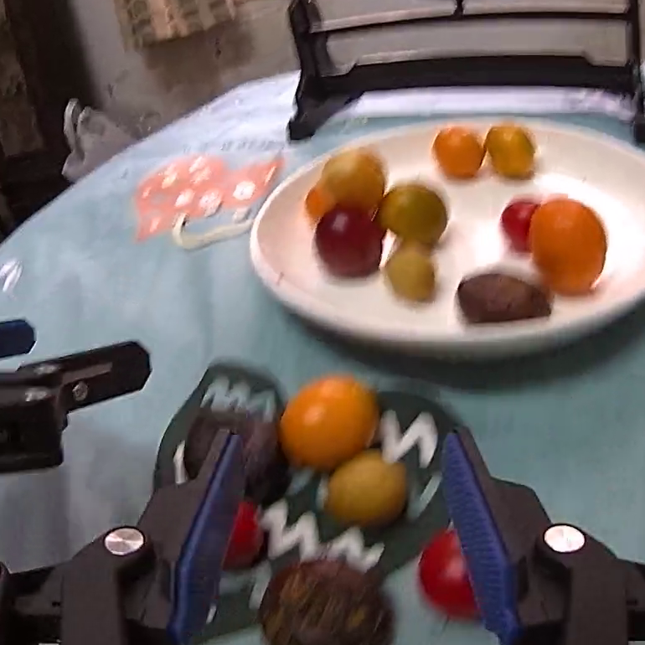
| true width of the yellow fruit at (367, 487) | 28 millimetres |
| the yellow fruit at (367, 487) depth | 167 millimetres |
